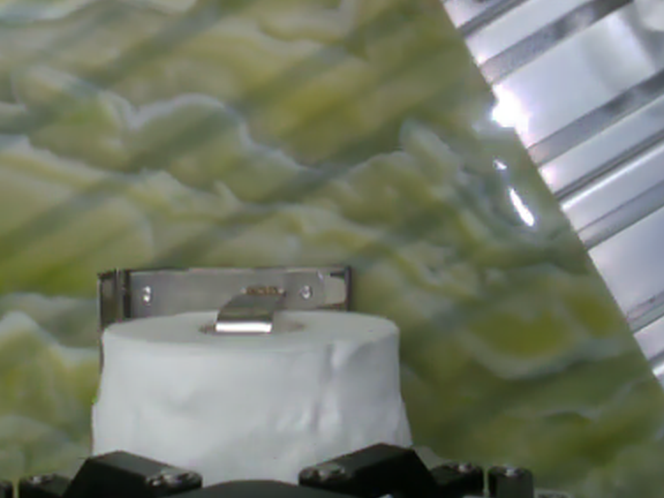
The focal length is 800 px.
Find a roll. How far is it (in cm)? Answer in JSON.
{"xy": [242, 407], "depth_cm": 21.5}
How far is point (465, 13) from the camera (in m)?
0.33
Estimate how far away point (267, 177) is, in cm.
32.7
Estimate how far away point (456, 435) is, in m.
0.33
